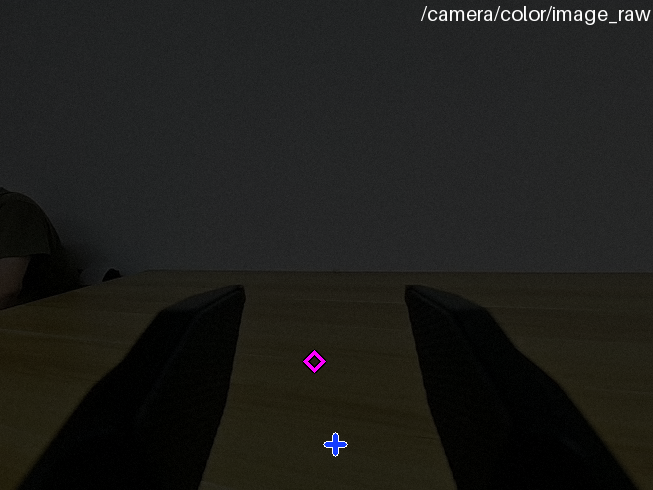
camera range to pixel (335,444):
27 centimeters
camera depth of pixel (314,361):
40 centimeters
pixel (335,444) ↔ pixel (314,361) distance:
14 centimeters
